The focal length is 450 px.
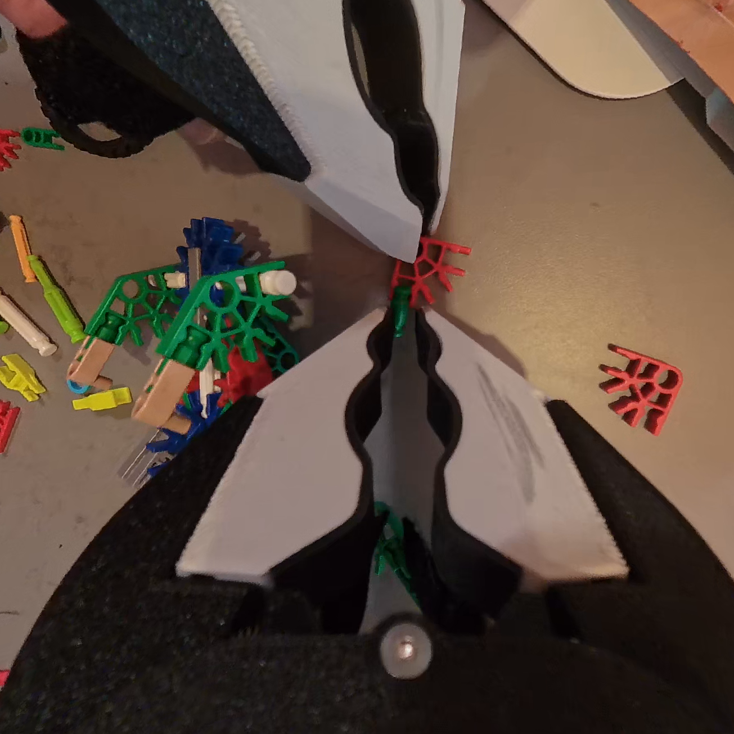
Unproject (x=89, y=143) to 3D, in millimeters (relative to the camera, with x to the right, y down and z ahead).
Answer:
(-99, -81, 174)

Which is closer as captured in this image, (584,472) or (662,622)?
(662,622)

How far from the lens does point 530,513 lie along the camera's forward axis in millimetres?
70

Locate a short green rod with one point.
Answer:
(400,309)

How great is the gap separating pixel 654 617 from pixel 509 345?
10.8 cm

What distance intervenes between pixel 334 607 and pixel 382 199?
0.513 ft

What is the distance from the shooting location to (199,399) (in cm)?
11.9

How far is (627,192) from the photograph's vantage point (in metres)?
0.139

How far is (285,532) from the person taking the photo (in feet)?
0.231

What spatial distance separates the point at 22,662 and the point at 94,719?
1.7cm

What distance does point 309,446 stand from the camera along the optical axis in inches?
3.37

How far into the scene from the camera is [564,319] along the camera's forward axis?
5.88 inches

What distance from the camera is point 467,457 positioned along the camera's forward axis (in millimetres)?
81

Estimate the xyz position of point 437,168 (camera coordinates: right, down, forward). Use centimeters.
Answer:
(2.0, -5.4, 12.1)

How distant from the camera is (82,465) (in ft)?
0.666

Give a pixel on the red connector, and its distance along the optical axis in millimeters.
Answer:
[427, 270], 157 millimeters

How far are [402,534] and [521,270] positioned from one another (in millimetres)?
107
